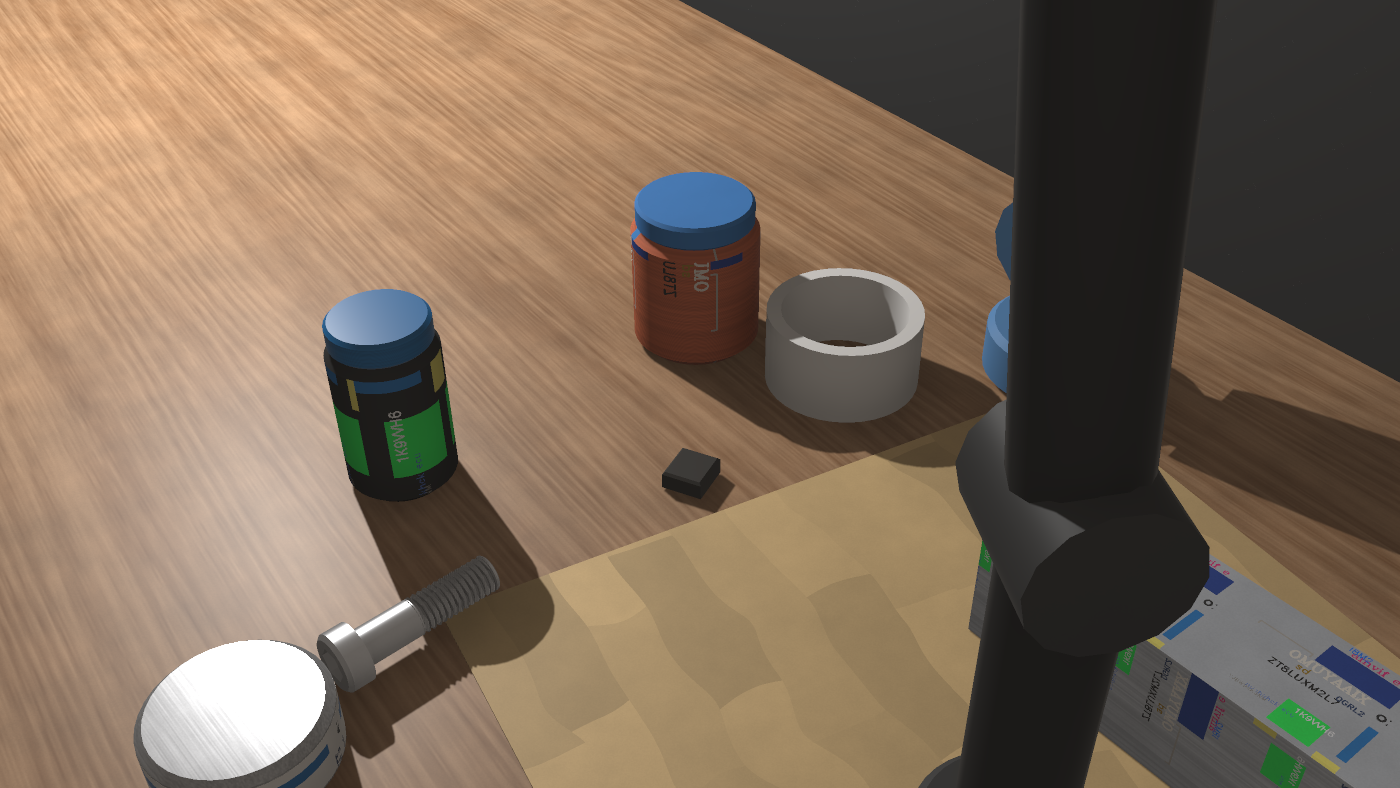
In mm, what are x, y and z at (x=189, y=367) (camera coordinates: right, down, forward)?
(-317, -16, 852)

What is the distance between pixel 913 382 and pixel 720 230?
5.75 inches

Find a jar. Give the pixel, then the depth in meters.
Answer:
(695, 267), 0.800 meters

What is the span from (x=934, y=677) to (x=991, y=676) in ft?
0.577

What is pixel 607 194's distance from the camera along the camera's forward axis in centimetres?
102.4

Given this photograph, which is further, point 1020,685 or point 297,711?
point 297,711

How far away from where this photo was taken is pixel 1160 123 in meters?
0.332

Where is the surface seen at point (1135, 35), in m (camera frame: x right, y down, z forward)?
(0.101, -0.083, 0.317)

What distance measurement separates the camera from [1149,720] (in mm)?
590

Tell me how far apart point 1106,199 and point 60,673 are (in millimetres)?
542

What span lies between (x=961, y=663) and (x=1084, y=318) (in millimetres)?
322

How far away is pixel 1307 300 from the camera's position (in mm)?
976

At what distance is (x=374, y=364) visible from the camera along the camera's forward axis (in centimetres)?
69.0

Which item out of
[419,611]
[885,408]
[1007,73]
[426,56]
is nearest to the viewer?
[419,611]

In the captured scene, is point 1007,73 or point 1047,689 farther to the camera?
point 1007,73

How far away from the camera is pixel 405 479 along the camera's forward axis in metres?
0.734

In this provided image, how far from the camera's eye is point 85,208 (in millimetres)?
1013

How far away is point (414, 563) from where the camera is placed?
2.335 ft
